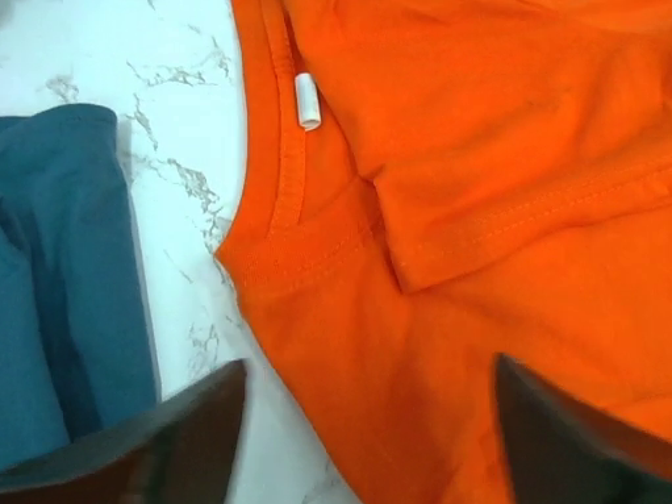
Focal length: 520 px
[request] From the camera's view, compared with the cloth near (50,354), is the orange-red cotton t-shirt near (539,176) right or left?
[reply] Right.
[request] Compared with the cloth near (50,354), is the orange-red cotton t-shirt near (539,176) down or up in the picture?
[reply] Up.
